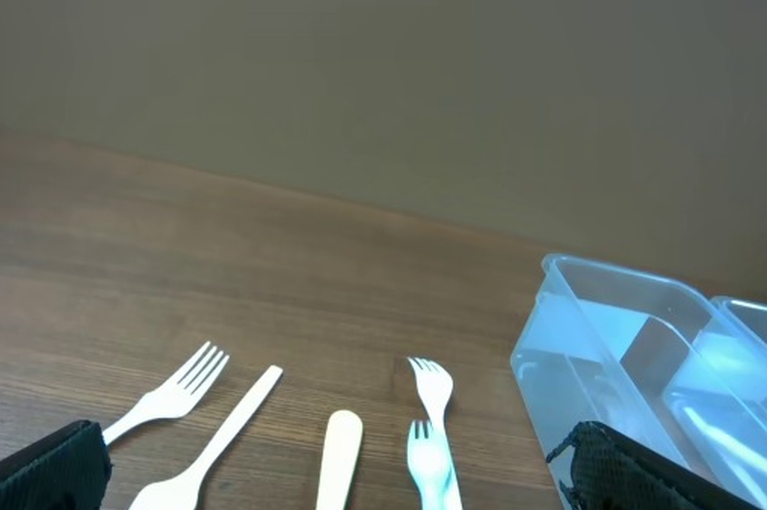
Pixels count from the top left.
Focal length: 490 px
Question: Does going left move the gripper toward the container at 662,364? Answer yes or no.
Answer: No

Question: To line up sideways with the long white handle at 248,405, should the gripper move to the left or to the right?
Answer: Left

